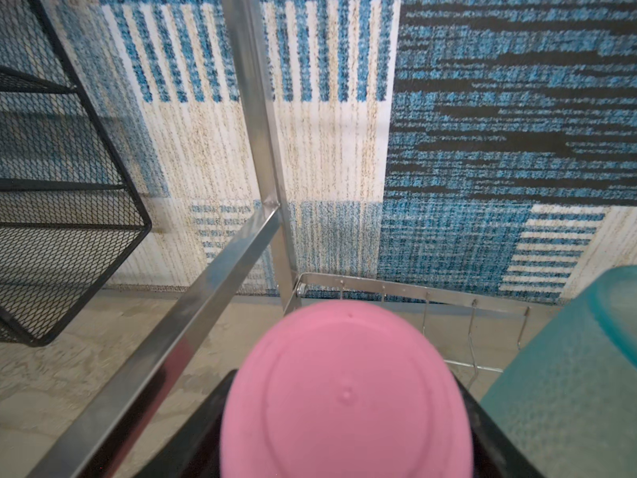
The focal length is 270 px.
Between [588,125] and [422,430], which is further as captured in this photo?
[588,125]

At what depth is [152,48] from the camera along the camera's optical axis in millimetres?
214

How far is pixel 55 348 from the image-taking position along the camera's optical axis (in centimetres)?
27.7

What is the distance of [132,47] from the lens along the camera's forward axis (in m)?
0.215

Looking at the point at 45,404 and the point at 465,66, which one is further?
the point at 45,404

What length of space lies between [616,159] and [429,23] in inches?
7.61

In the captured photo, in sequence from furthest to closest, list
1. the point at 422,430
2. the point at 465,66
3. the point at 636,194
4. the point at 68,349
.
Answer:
the point at 68,349 > the point at 636,194 > the point at 465,66 > the point at 422,430

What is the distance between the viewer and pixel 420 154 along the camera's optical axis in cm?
22.9

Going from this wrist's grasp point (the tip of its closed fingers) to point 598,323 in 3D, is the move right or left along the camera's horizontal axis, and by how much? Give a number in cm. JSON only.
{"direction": "right", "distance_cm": 7.9}

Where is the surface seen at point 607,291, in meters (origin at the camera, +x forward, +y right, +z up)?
(0.078, 0.091, -0.015)

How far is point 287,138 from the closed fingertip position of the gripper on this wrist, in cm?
19.8

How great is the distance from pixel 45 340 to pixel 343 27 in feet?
0.910

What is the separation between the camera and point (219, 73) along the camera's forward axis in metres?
0.217

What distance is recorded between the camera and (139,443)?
20.9 centimetres

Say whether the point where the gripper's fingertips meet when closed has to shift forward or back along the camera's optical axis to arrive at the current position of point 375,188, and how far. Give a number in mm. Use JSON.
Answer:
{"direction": "forward", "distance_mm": 156}

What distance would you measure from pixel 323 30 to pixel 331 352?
206mm

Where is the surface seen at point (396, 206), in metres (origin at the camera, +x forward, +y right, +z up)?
(0.258, 0.077, 0.030)

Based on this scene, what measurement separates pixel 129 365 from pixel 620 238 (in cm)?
39.0

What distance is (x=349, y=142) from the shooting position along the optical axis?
0.232 meters

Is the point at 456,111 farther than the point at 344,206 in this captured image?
No

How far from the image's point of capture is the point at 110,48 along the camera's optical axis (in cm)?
21.7

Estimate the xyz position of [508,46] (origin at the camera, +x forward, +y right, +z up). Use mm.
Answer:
(180, 136, 129)

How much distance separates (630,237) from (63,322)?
0.482 metres

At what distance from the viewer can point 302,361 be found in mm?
71

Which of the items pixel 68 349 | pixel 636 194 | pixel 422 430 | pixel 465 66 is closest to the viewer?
pixel 422 430

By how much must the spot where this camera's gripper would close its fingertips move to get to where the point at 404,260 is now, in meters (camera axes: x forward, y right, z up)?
(0.195, 0.089, 0.027)

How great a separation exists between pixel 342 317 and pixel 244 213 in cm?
22.4
